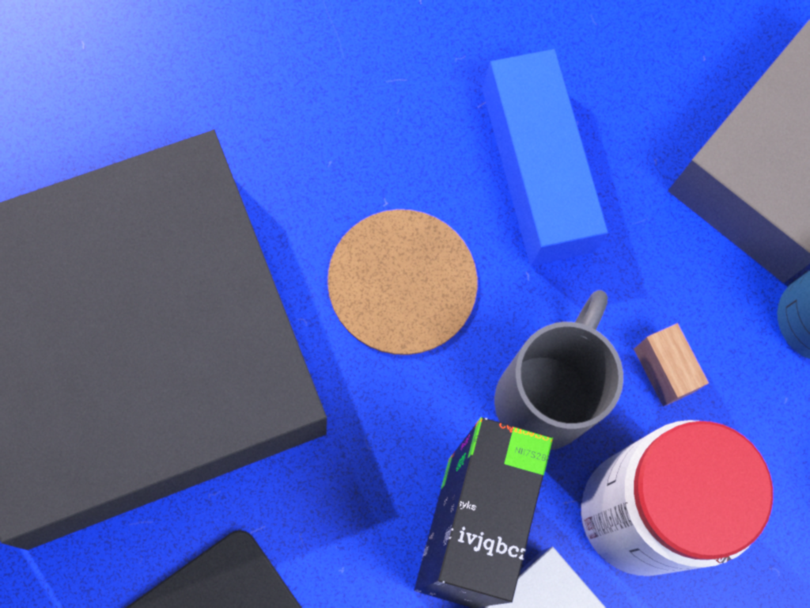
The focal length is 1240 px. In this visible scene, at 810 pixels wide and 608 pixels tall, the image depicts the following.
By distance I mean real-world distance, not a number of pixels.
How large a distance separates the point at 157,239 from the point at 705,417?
38.2 cm

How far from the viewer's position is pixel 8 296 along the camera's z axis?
75.7 cm

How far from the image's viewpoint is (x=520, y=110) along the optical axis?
32.94 inches

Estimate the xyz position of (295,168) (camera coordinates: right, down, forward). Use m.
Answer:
(-0.076, -0.094, 0.864)

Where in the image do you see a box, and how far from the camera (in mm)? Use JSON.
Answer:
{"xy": [484, 515], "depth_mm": 643}

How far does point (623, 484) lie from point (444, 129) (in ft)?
0.995

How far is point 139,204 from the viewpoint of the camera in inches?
30.61

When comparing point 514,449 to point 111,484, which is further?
point 111,484

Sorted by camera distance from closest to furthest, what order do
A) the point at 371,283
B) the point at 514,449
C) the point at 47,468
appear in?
the point at 514,449
the point at 47,468
the point at 371,283

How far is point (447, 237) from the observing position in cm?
85.4

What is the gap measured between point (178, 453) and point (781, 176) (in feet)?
1.407

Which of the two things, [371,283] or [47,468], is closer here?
[47,468]

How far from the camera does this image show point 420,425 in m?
0.824

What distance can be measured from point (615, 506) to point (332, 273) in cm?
25.1

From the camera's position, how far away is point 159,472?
73.6 centimetres

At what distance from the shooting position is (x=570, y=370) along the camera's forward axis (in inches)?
32.91

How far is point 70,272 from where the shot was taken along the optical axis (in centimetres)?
76.3

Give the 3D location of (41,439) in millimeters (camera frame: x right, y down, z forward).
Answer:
(-216, 81, 737)
